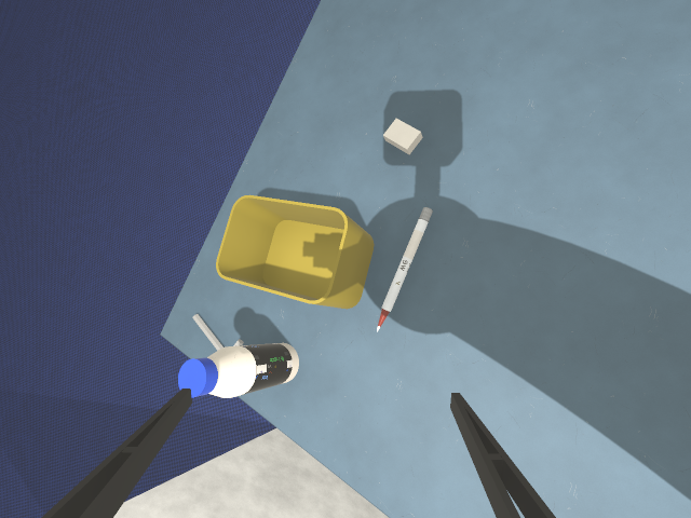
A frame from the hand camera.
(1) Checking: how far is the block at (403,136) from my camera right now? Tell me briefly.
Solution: It's roughly 378 mm from the lens.
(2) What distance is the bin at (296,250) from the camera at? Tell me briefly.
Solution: Somewhere near 414 mm.
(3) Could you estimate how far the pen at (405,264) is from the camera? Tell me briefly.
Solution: About 352 mm from the camera.
